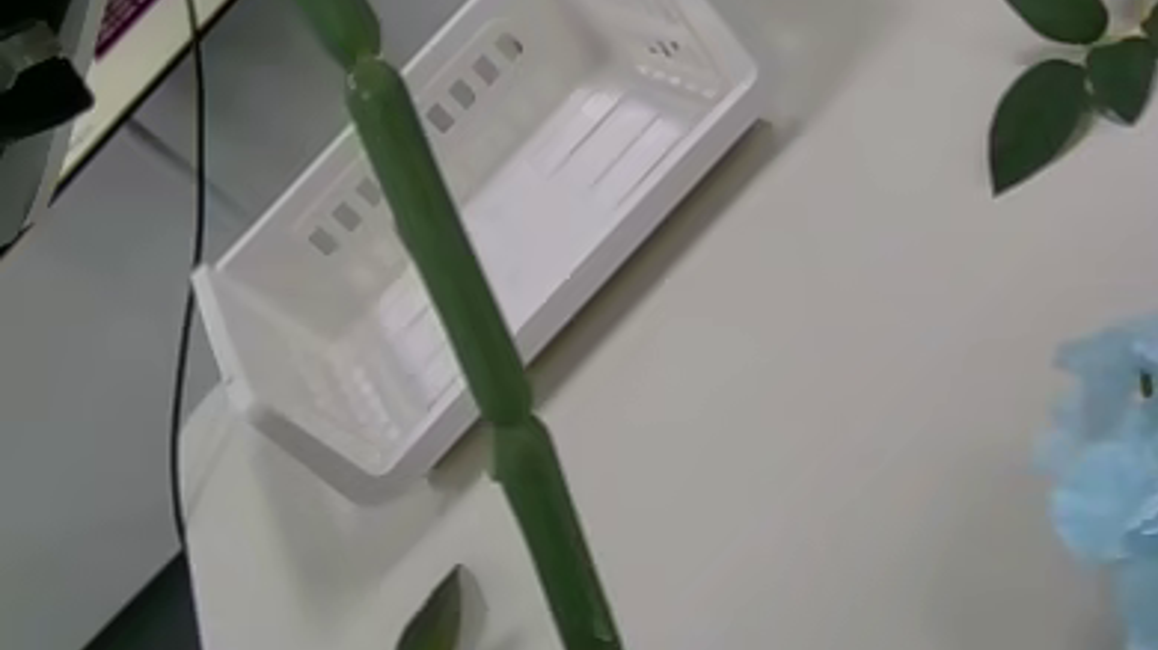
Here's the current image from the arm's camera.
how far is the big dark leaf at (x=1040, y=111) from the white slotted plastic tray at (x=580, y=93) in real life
41.8 cm
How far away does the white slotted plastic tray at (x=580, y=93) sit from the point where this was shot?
88.2 cm
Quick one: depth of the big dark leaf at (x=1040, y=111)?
55.7 cm
